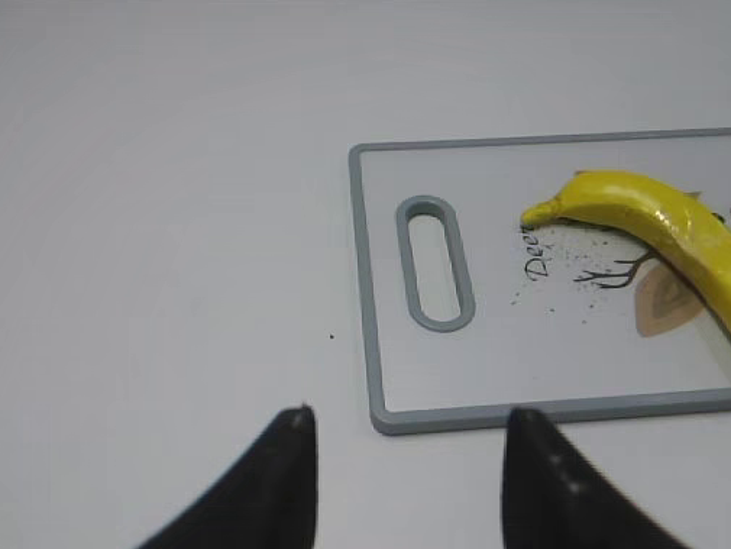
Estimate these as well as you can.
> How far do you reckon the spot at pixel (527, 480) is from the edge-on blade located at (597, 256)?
I don't see the edge-on blade anywhere in the frame.
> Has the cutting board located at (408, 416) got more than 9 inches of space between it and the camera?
Yes
